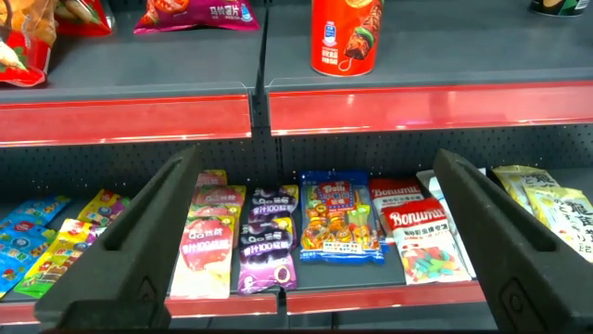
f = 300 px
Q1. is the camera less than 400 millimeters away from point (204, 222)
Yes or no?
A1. no

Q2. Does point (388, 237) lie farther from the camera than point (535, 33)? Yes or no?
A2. yes

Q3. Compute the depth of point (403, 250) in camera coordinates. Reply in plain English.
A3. About 597 millimeters from the camera.

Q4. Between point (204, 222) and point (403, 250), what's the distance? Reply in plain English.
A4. About 408 millimeters, straight-line.

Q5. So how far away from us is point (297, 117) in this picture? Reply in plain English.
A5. That's 280 millimeters.

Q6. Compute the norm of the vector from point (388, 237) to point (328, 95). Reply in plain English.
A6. Around 438 millimeters, point to point.

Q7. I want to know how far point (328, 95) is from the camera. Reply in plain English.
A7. Point (328, 95) sits about 273 millimeters away.

